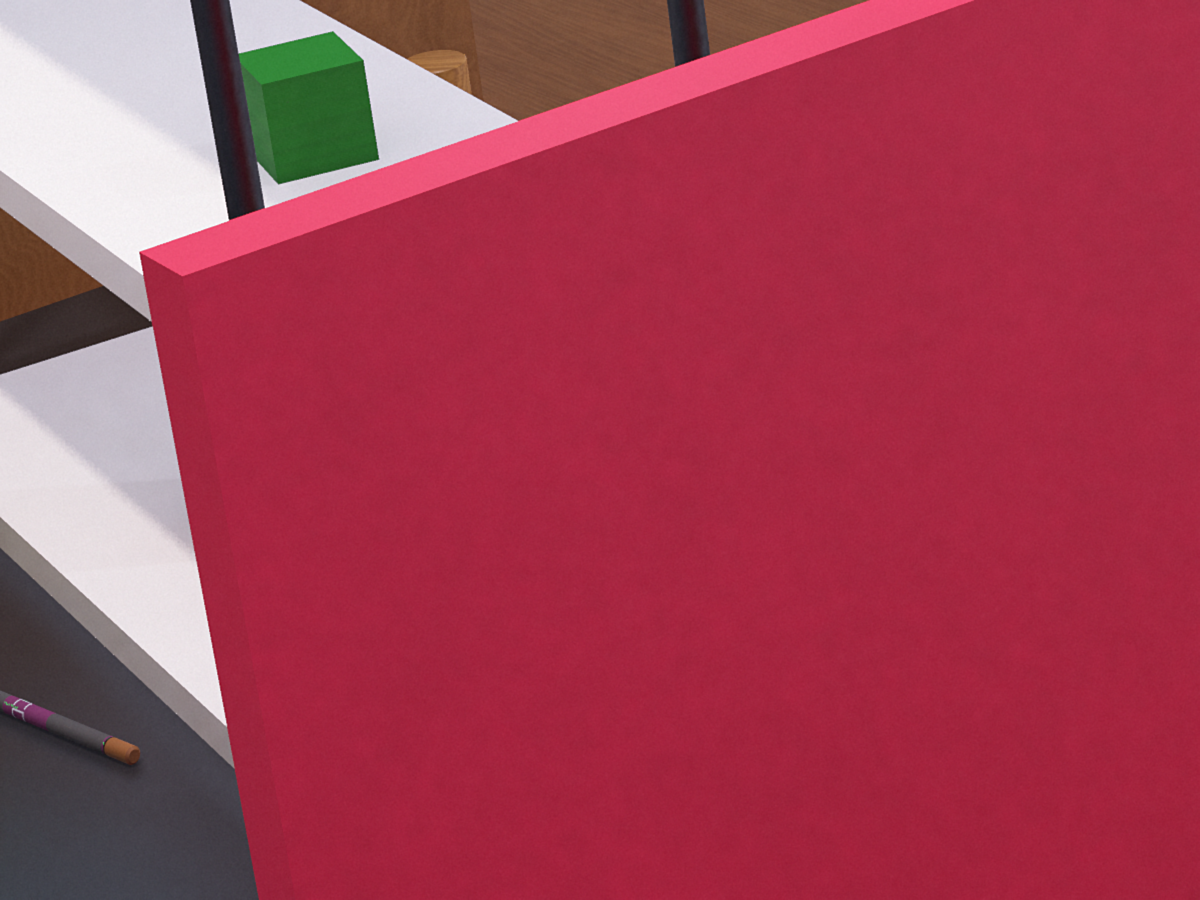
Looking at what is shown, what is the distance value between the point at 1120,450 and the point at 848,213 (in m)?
0.11

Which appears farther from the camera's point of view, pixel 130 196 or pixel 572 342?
pixel 130 196

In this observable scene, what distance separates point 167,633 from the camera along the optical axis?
1607 mm

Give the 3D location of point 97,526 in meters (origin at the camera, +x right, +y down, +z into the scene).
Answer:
(-0.204, 0.031, 1.703)

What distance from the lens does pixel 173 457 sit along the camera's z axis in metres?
1.75

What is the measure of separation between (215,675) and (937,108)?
0.66 metres

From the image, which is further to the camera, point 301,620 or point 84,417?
point 84,417

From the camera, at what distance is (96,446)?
1.77 metres

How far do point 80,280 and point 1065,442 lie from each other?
110.2 centimetres

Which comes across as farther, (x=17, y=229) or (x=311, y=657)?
(x=17, y=229)

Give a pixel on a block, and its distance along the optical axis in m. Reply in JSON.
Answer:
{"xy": [308, 107], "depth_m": 1.513}

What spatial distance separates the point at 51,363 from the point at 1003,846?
89.7cm

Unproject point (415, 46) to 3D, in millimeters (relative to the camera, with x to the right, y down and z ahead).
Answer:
(-93, -204, 2120)

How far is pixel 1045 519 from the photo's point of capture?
40.25 inches

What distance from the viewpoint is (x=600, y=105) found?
3.052 ft

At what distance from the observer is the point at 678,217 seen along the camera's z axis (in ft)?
3.07

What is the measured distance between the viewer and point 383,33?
2108mm

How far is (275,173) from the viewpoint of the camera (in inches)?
59.82
